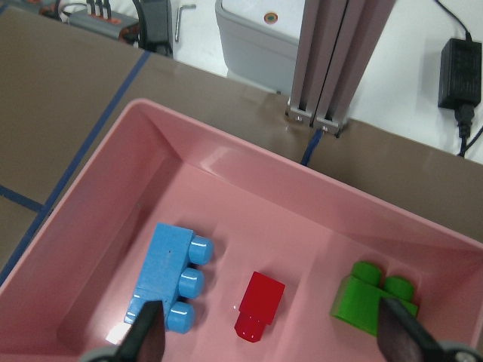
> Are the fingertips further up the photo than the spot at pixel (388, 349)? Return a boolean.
True
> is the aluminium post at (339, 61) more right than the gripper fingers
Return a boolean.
True
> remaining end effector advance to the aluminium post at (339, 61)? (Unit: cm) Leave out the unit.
15.4
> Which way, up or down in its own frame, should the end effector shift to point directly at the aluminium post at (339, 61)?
up
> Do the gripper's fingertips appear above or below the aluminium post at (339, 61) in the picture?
Below
